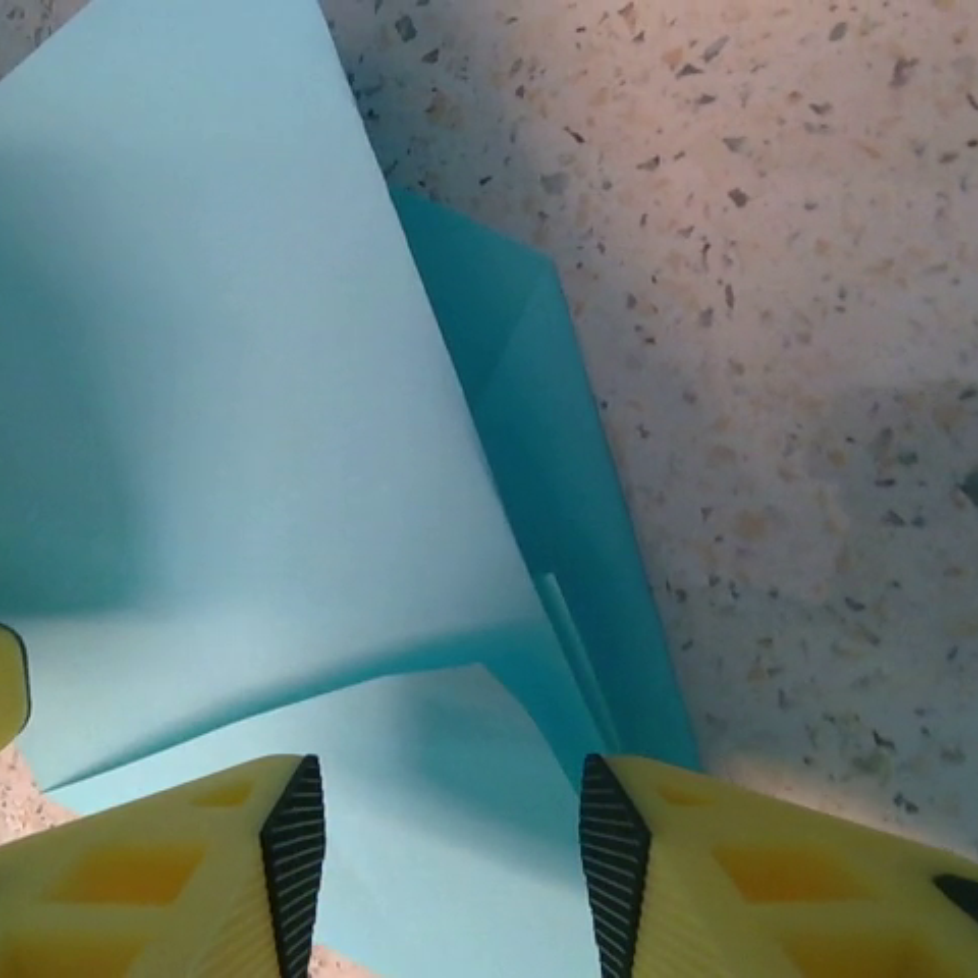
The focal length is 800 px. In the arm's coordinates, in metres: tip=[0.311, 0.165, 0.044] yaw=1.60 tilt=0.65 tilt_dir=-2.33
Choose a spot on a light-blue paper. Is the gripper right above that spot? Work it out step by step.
Light-blue paper: at (267, 467)
Spot straight below the gripper: (513, 748)
Error right in the image: about -0.033 m
Error up in the image: about 0.038 m
Image right, in the arm's axes = (cos(yaw), sin(yaw)) = (cos(1.60), sin(1.60)) = (-0.029, 1.000)
Image up, in the arm's axes = (-sin(yaw), cos(yaw)) = (-1.000, -0.029)
Move = error right * image right + error up * image up = -0.033 * (-0.029, 1.000) + 0.038 * (-1.000, -0.029) = (-0.037, -0.034) m
Goal = tip + move = (0.311, 0.165) + (-0.037, -0.034) = (0.274, 0.131) m
Length of the move = sqrt((-0.037)^2 + (-0.034)^2) = 0.050 m
Lined up (within 0.02 m)? 0.050 >= 0.02, so no
